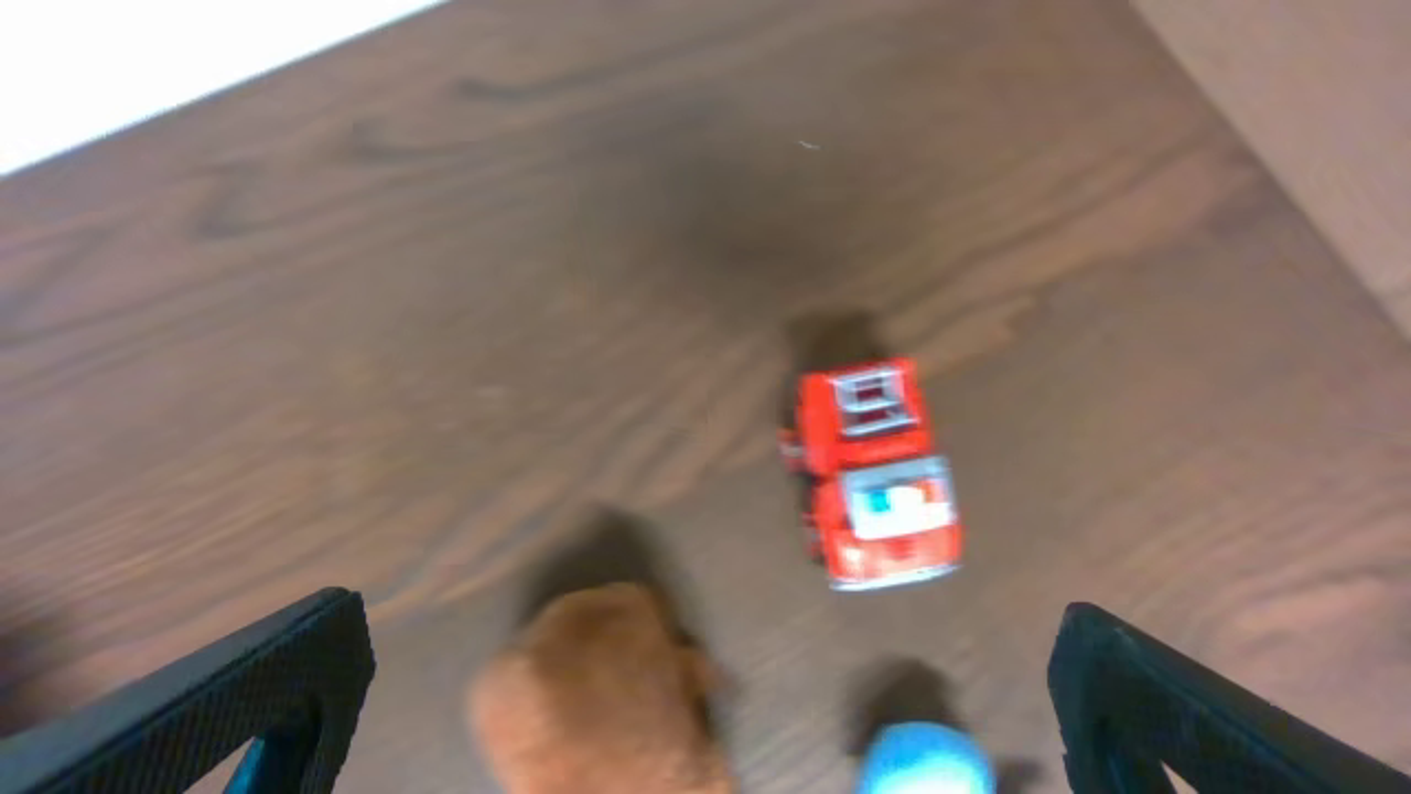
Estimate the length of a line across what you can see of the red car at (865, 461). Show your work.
Physical size: about 9.1 cm
Edges: (840, 371), (900, 583)
Size in pixels = sqrt((900 - 840)^2 + (583 - 371)^2) = 220 px
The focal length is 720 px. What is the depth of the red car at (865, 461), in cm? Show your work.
Distance = focal length * physical size / size in pixels = 720 * 9.1 / 220 = 29.8 cm
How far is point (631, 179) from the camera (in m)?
0.401
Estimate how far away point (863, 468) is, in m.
0.288
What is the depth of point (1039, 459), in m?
0.348
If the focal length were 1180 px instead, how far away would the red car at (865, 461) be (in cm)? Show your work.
Distance = focal length * physical size / size in pixels = 1180 * 9.1 / 220 = 48.8 cm
